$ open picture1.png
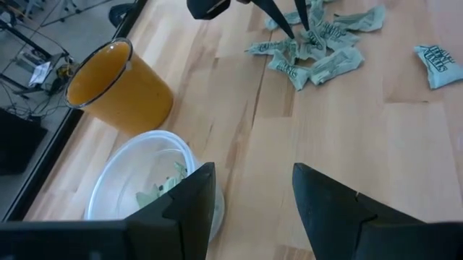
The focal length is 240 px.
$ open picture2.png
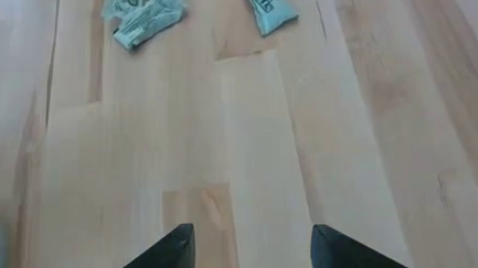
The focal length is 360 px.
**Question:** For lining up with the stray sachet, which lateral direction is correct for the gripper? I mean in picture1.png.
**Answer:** right

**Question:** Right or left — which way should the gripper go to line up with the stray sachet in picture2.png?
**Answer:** left

